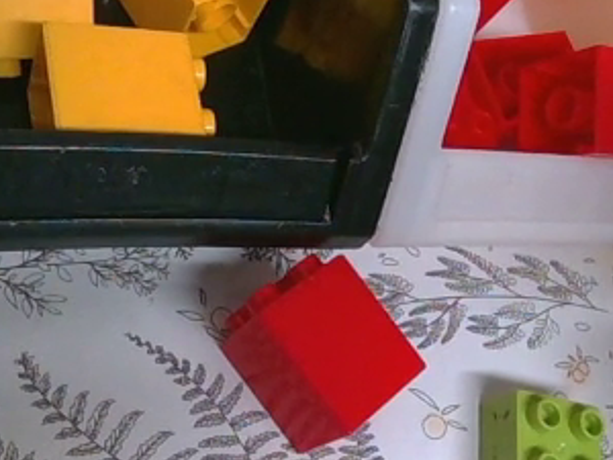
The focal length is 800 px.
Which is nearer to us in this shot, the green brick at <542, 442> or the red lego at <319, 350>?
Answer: Looks like the red lego.
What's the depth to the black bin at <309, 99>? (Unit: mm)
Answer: About 229 mm from the camera.
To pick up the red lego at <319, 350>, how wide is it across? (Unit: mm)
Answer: Around 42 mm across.
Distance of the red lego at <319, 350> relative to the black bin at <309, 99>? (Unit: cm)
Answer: Roughly 7.7 cm.
